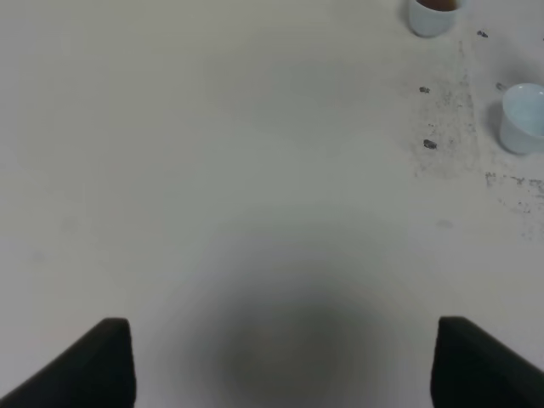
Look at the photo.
claw alignment to the filled teacup at column 431, row 20 (centimeters) = right: 13.6 / up: 4.7
the filled teacup at column 431, row 20 depth along approach from the gripper tips (centimeters) = 38.5
